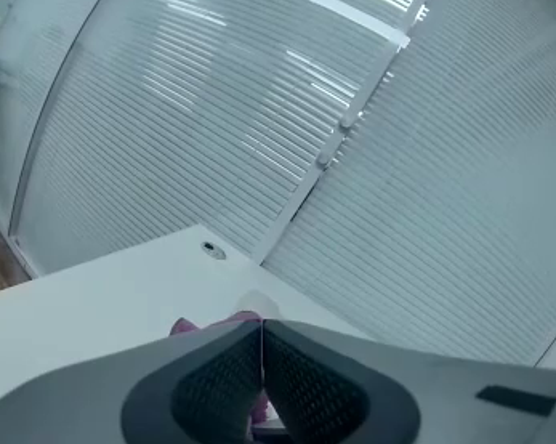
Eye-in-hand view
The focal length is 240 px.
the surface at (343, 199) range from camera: 61.9 cm
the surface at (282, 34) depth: 56.5 cm
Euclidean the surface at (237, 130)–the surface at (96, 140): 53.1 cm
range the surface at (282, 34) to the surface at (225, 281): 66.2 cm
